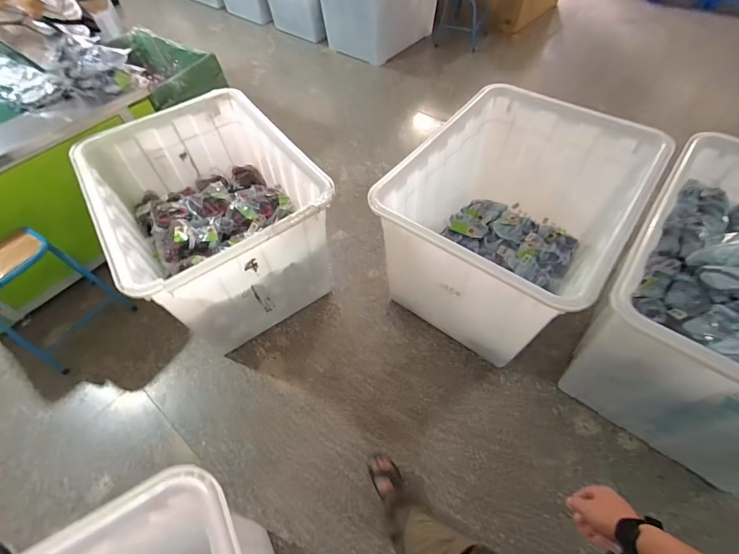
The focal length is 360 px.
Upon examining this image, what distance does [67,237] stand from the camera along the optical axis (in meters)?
1.860

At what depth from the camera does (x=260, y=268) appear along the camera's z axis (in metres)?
1.310

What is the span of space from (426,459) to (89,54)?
216.5 centimetres

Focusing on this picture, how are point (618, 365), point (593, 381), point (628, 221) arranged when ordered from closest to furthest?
point (628, 221), point (618, 365), point (593, 381)

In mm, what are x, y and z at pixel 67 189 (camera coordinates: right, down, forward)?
(-1482, -431, 1753)

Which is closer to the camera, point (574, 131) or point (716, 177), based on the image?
point (716, 177)

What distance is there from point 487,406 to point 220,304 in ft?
3.759

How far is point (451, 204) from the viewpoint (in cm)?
183.9

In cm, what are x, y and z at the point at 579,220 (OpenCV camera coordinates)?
(92.7, -25.0, 163.8)

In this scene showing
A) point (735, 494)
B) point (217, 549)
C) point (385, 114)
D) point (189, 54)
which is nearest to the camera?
point (217, 549)

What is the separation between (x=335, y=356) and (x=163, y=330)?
844mm

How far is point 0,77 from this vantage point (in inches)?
66.98

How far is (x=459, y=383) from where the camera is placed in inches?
61.82

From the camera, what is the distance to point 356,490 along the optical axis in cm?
133.2

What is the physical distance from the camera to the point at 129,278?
1.099 meters

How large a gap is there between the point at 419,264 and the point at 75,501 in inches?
61.22

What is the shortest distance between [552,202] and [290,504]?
1.664m

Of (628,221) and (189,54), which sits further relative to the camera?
(189,54)

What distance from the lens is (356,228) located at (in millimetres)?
2041

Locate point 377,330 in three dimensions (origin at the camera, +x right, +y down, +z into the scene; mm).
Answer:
(34, 244, 1673)

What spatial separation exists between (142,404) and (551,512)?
5.458 ft

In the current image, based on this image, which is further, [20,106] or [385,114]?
[385,114]

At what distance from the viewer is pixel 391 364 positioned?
160.2 cm
